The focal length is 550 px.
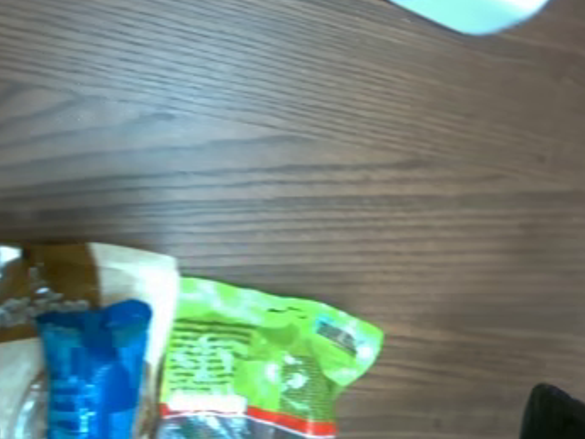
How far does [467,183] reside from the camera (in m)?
0.416

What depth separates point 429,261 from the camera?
414mm

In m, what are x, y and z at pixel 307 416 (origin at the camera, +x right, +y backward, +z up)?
(0.009, -0.346, -0.123)

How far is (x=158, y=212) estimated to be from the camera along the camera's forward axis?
0.329m

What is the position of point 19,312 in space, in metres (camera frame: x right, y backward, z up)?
(-0.148, -0.287, -0.051)

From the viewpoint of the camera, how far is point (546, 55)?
42.7 centimetres

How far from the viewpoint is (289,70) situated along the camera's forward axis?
34.8cm

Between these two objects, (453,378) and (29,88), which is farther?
(453,378)

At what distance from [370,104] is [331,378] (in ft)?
0.602

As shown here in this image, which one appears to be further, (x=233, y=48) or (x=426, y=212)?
(x=426, y=212)

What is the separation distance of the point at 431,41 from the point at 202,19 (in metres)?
0.161

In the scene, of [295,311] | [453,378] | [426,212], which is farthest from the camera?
[453,378]

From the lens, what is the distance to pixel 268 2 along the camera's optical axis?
13.25 inches

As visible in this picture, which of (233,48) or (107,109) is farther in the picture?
(233,48)

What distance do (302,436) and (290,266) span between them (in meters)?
0.107

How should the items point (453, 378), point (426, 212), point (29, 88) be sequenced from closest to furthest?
1. point (29, 88)
2. point (426, 212)
3. point (453, 378)

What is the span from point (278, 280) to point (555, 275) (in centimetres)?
24.4

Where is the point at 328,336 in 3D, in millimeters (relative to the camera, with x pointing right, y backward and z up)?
(22, -360, -76)

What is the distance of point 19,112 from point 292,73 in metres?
0.164

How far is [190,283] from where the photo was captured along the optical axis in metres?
0.341

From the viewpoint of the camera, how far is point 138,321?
0.932ft

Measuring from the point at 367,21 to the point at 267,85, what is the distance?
3.23 inches

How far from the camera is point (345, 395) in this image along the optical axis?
1.321 ft
